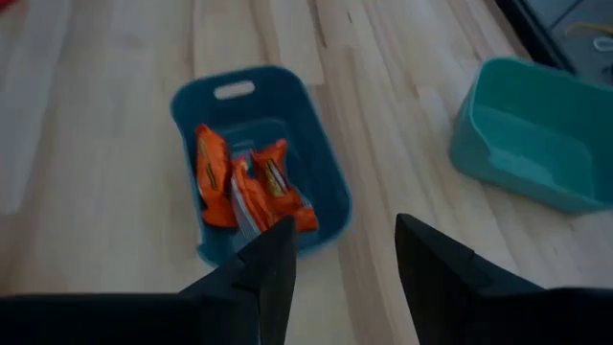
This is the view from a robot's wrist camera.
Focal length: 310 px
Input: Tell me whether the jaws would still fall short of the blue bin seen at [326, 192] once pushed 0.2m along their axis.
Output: no
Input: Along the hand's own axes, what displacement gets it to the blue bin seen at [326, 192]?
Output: right by 0.002m, down by 0.042m, forward by 0.126m
